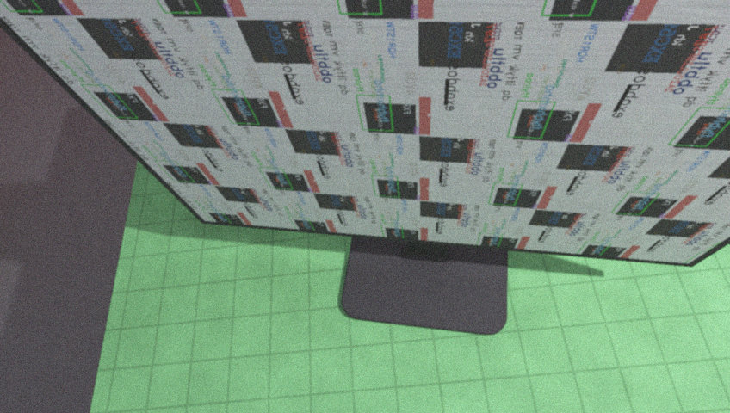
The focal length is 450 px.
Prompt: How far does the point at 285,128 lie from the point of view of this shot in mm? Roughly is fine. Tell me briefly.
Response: Approximately 372 mm.

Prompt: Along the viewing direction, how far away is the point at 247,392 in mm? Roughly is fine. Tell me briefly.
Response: 589 mm from the camera.

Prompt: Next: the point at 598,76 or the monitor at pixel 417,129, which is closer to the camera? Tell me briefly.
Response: Looks like the point at 598,76.

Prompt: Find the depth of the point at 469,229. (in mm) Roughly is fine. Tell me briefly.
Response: Its depth is about 496 mm.

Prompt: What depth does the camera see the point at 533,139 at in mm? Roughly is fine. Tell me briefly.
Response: Its depth is about 339 mm.

